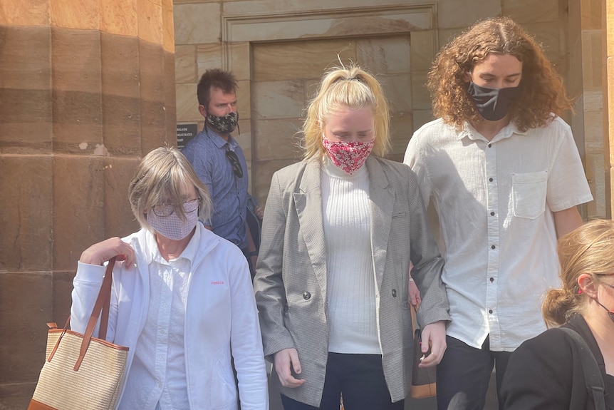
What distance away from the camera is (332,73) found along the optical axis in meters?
2.94

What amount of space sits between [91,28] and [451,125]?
6.16 ft

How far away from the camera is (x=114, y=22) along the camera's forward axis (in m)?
3.82

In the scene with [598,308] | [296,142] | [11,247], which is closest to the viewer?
[598,308]

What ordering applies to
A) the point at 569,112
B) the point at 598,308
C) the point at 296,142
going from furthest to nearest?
the point at 296,142, the point at 569,112, the point at 598,308

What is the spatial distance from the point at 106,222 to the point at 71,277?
31cm

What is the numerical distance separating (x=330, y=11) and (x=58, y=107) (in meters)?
4.25

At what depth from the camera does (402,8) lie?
24.1ft

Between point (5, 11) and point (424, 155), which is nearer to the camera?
point (424, 155)

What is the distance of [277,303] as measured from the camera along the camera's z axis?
286 centimetres

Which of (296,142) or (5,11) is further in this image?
(296,142)

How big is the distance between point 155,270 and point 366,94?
1.00 metres

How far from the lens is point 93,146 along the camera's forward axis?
3.72 m

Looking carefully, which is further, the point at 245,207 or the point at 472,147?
the point at 245,207

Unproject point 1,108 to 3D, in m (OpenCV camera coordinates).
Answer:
(-1.46, -0.46, 3.64)

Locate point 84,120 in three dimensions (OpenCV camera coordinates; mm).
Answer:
(-1091, -415, 3719)

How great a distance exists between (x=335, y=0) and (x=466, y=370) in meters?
5.31

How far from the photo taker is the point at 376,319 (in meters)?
2.81

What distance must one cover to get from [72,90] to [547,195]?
7.45 feet

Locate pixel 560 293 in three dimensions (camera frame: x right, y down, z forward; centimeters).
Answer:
(77, 27, 231)

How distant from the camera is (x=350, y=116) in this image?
2789mm

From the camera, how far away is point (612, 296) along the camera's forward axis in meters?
2.13

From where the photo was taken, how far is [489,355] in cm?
281
